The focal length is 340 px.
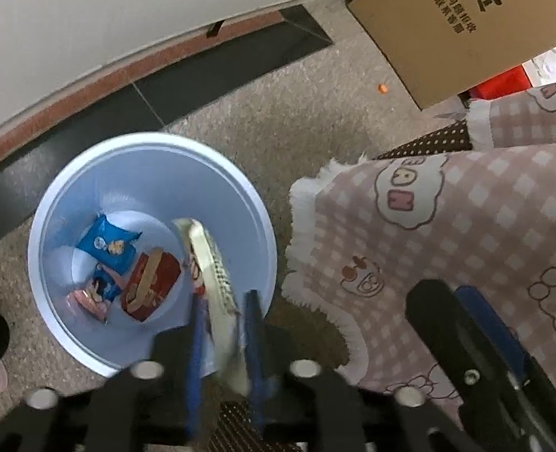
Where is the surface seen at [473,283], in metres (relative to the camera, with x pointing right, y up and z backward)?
(0.154, -0.045, -0.233)

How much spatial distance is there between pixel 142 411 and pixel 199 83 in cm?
67.8

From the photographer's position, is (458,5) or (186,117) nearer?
(186,117)

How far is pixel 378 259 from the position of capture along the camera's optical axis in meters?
0.311

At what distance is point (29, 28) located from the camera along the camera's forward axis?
256 mm

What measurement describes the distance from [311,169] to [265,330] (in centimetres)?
66.6

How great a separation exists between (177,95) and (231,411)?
1.963 ft

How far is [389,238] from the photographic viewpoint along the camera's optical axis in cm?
27.3

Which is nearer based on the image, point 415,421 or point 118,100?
point 415,421

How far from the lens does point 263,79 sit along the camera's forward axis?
72.3 cm

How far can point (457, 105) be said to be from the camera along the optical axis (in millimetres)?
1229

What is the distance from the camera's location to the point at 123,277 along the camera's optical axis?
47.3cm

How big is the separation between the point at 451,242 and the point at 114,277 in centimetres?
44.7

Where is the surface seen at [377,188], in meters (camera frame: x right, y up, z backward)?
(0.079, 0.028, -0.260)

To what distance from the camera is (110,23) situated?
37.0 centimetres

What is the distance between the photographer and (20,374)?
389 mm
